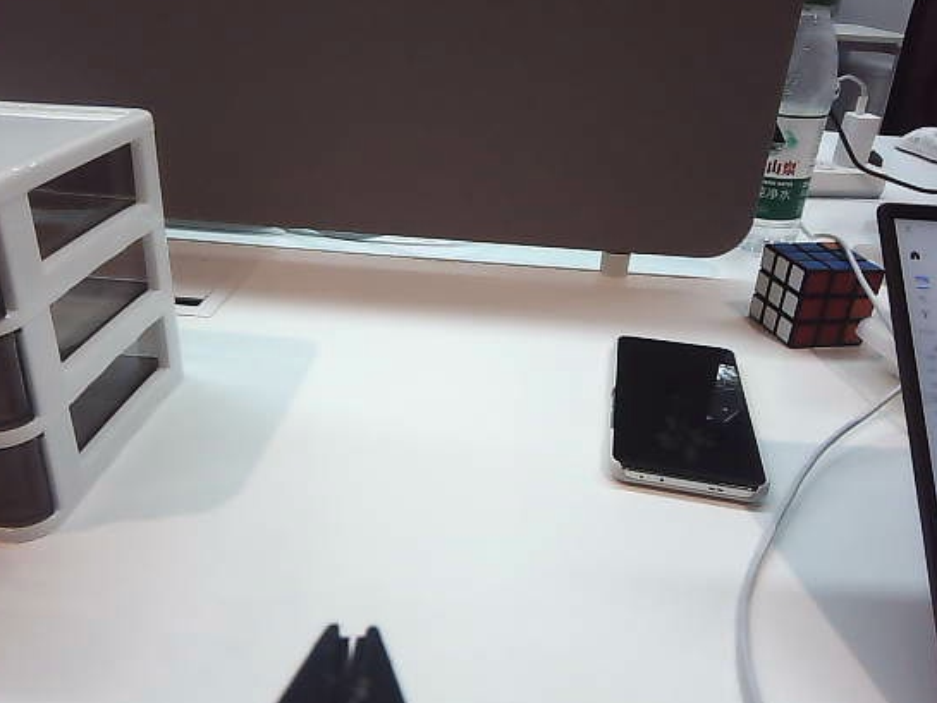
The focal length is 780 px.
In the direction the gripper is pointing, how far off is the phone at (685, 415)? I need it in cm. 30.6 centimeters.
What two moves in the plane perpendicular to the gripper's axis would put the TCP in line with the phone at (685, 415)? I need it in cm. Right by 15.0 centimeters / down by 18.3 centimeters.
